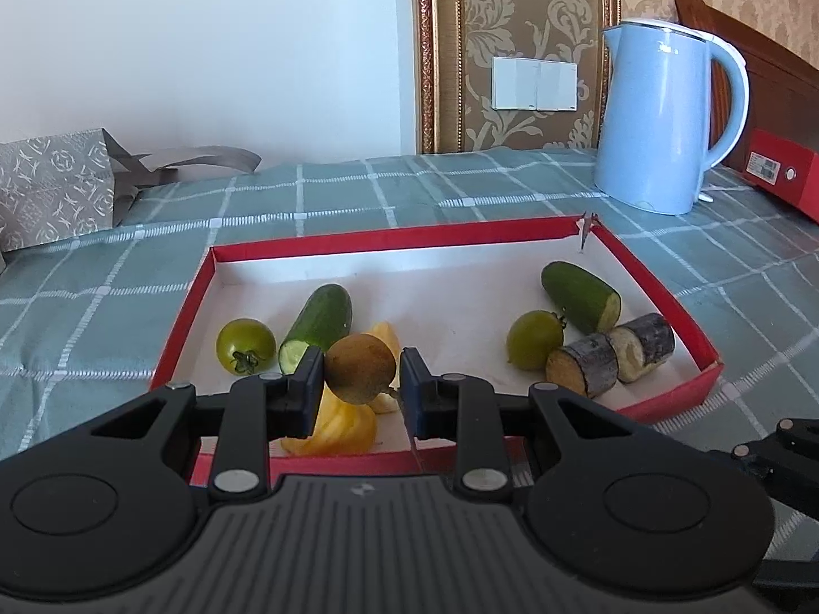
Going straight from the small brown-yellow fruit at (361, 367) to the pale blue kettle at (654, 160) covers 46.2cm.
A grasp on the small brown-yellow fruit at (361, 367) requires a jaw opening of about 2.4cm.
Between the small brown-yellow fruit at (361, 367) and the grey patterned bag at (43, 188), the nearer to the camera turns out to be the small brown-yellow fruit.
